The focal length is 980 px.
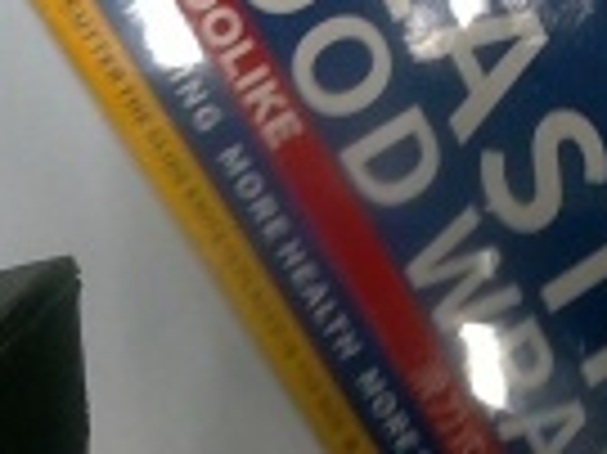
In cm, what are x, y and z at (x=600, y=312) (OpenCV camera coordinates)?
(3.3, 1.0, 10.7)

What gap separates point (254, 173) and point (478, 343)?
0.03 m

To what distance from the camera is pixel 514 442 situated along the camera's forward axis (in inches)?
4.27

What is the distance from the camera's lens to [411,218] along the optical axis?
102mm

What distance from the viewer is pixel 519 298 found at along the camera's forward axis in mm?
105

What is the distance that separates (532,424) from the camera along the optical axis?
10.8 cm

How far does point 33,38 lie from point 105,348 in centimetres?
4.8

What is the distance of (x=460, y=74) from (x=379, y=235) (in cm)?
1.9

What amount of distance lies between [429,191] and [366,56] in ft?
0.05

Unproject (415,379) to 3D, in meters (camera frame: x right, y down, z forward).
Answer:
(0.012, 0.017, 0.106)

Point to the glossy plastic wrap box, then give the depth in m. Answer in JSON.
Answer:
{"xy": [469, 253], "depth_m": 0.104}

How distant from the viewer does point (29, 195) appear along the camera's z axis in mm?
150

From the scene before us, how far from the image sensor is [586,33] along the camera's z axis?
0.332ft

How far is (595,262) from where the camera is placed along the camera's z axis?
106mm

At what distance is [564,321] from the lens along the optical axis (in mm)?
106
